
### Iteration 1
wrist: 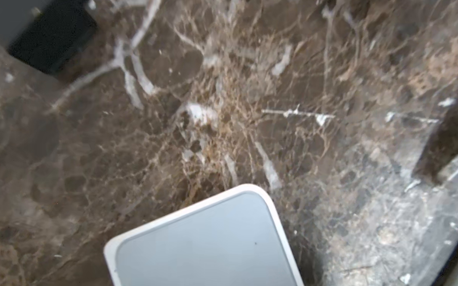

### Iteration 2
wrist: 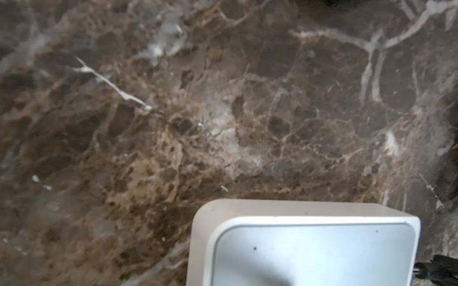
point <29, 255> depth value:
8 cm
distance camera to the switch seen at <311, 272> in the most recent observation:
9 cm

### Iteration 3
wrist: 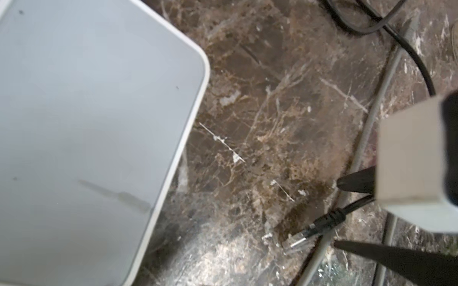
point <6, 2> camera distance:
8 cm

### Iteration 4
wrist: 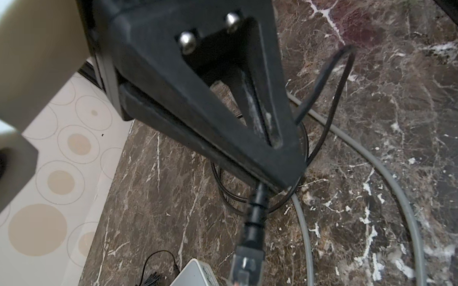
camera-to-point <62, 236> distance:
58 cm
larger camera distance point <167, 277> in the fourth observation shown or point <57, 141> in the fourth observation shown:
point <57, 141> in the fourth observation shown
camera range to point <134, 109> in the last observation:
11 cm
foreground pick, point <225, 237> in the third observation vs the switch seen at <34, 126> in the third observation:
the switch seen at <34, 126> in the third observation
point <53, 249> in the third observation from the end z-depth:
8 cm
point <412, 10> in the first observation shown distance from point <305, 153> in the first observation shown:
8 cm
